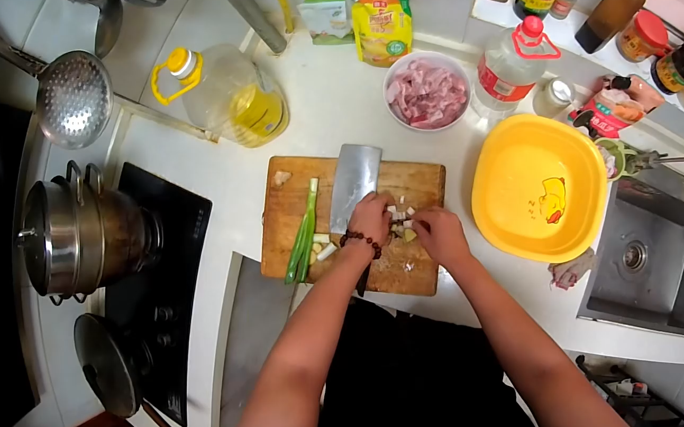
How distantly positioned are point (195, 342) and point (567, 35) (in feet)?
3.92

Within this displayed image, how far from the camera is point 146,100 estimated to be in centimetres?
53.6

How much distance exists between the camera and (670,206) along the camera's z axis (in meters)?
0.61

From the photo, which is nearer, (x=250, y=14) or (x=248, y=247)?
(x=250, y=14)

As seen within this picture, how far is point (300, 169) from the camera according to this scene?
718mm

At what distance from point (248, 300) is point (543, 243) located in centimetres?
85.0

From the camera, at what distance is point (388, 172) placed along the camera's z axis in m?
0.67

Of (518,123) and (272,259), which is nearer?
(518,123)

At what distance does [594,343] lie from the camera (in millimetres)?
562

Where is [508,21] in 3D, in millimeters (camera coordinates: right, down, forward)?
(297, -374, 481)

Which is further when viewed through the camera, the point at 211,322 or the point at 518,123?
the point at 211,322

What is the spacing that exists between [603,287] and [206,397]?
1.27 metres

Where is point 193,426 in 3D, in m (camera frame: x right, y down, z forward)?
(-0.536, 0.682, 0.826)

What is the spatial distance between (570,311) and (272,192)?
2.429 ft

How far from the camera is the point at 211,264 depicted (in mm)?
814

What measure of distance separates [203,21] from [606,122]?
3.259 feet

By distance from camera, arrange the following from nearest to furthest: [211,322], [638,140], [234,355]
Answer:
1. [638,140]
2. [211,322]
3. [234,355]

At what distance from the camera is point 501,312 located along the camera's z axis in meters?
0.40

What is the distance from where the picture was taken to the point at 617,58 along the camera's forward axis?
1.392ft

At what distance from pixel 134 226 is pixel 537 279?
0.98 m

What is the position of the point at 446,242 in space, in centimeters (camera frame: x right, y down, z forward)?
(17.6, 5.1, 53.0)

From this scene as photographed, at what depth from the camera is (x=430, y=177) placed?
0.65 metres

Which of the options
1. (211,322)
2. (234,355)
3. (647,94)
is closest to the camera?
(647,94)
